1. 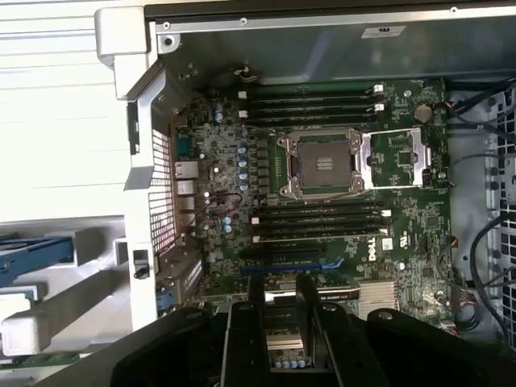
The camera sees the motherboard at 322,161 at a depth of 35.5 centimetres.
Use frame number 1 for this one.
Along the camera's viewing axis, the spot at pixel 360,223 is 35.5 centimetres out.
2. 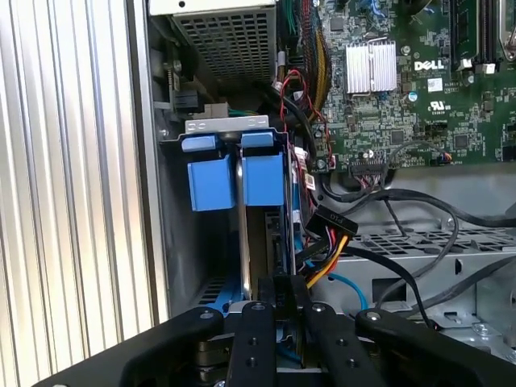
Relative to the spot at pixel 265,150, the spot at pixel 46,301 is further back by 18.4 centimetres.
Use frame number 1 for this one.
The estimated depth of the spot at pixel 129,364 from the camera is 8.2 centimetres.
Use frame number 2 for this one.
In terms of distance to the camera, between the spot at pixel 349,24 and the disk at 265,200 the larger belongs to the spot at pixel 349,24.
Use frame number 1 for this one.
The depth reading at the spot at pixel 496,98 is 37.1 centimetres.
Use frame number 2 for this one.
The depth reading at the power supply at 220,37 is 18.5 centimetres.
